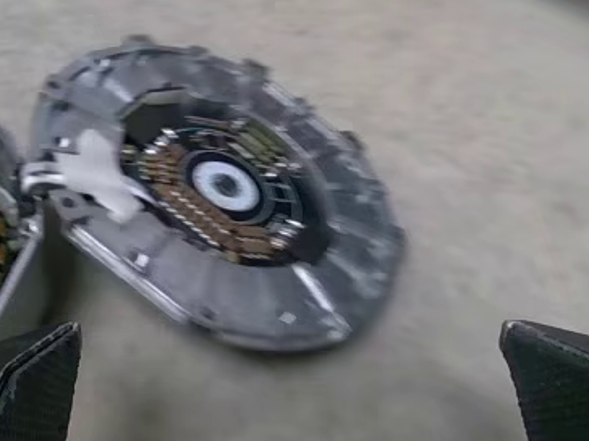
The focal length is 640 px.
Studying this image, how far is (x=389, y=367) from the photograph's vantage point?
0.457 ft

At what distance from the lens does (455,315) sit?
15.4 cm

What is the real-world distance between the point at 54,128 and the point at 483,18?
0.575ft

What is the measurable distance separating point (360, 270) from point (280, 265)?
0.065 feet

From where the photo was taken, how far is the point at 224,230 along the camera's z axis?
136 millimetres

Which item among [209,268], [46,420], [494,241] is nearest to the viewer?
[46,420]

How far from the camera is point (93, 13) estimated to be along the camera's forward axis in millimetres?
187

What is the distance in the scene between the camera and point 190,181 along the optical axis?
0.141 metres

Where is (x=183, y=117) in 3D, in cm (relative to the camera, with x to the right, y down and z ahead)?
(-2.7, -2.5, 15.3)

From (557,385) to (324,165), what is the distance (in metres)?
0.088

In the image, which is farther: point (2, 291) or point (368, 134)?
point (368, 134)

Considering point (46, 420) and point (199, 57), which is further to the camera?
point (199, 57)

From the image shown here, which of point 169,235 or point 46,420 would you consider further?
point 169,235

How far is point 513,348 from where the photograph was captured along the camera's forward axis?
102 millimetres

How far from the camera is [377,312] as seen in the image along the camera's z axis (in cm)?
14.8

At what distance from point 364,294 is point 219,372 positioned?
0.120 feet

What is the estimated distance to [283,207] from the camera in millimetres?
151

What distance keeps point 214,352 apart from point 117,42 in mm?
100

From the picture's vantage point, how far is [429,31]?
23.0cm

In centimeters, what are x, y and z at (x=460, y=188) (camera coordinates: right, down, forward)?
(4.5, -0.8, 18.3)

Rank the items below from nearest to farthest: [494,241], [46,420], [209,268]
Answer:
[46,420], [209,268], [494,241]

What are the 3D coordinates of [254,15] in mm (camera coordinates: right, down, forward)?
(-13, -66, 211)

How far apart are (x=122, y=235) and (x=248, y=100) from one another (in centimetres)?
6.4
